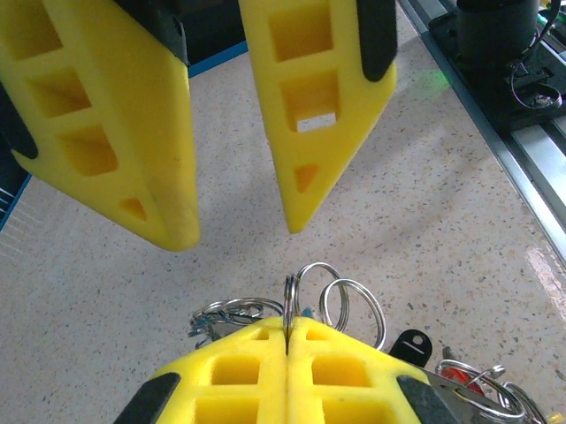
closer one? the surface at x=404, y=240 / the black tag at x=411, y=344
black tag at x=411, y=344
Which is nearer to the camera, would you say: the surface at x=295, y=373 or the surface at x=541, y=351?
surface at x=295, y=373
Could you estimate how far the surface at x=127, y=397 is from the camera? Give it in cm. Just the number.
29.1
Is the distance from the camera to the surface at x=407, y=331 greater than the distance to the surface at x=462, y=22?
No.
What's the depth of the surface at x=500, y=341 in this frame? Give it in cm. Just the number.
20.7
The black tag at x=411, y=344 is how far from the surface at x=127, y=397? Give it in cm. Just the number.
23.9
